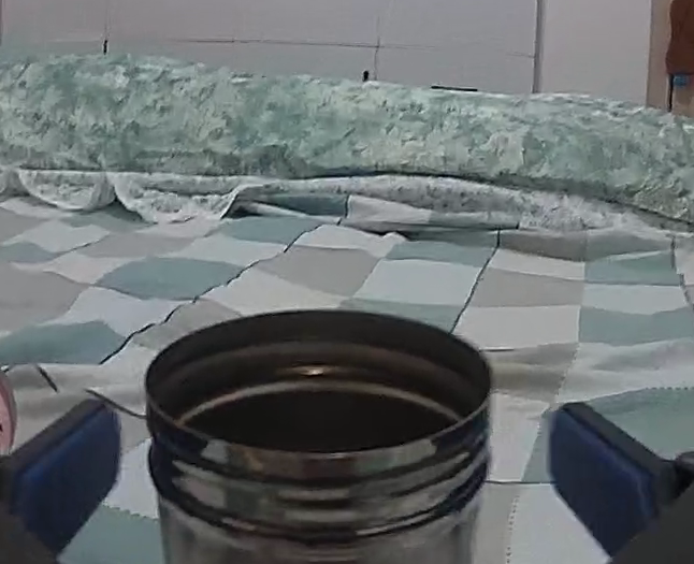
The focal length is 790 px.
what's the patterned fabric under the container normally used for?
It's bedding, used to cover a bed.
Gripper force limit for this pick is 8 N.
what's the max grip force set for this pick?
8 N
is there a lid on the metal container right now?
No, its top is open.
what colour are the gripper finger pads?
dark blue
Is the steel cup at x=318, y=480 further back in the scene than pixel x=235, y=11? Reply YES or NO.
NO.
